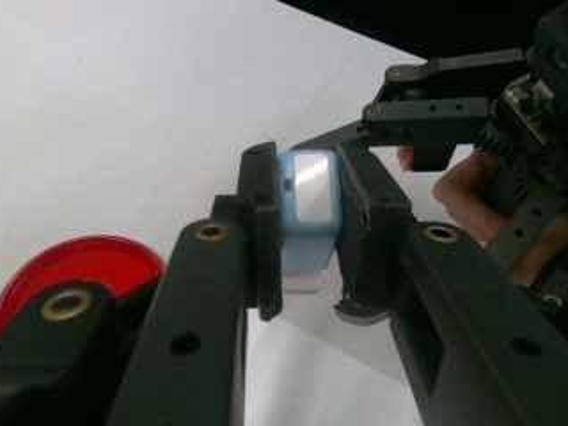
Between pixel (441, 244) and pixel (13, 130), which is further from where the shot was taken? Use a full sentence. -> In terms of distance to the camera, between pixel (13, 130) and pixel (441, 244) the larger belongs to pixel (13, 130).
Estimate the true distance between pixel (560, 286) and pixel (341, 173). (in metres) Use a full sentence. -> The straight-line distance between pixel (560, 286) and pixel (341, 173) is 0.086 meters.
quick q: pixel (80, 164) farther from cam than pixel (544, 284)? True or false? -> True
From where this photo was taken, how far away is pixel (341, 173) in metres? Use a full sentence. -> Looking through the camera, pixel (341, 173) is about 0.106 meters away.
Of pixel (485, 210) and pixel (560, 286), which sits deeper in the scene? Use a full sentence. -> Comparing how far pixel (485, 210) and pixel (560, 286) are from the camera, the farther is pixel (485, 210).
